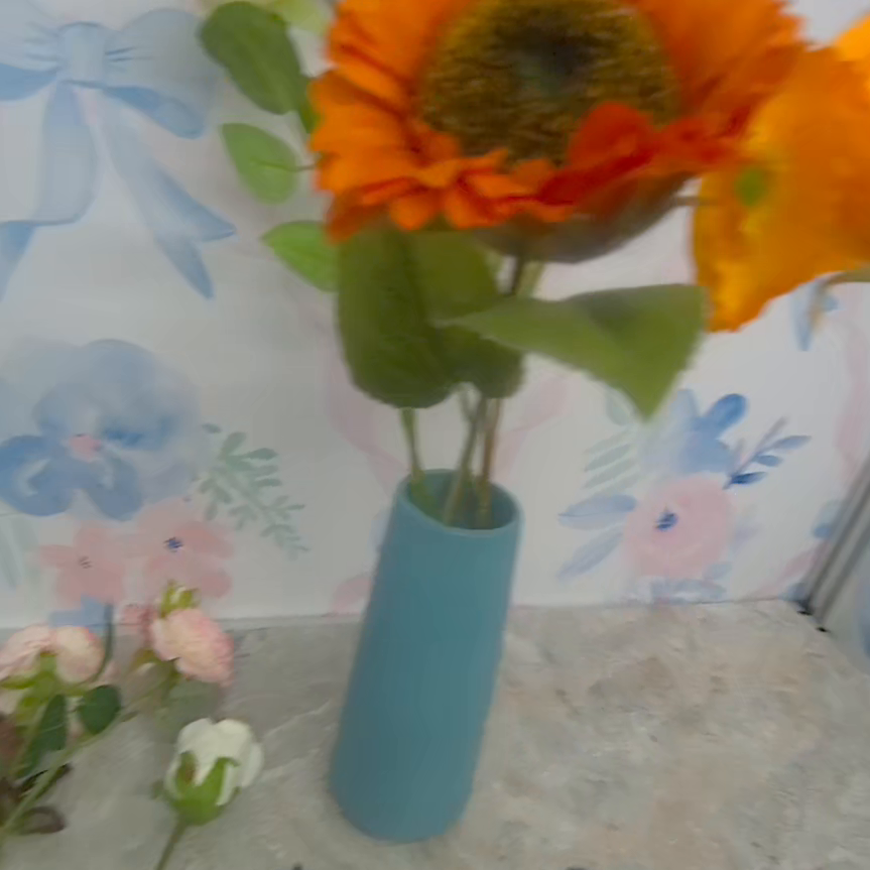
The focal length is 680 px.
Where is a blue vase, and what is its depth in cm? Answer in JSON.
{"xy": [440, 594], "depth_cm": 35.9}
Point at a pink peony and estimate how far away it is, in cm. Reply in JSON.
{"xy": [184, 636], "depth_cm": 46.6}
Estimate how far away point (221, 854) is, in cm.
41.0
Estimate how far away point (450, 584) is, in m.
0.356
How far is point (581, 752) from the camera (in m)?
0.538
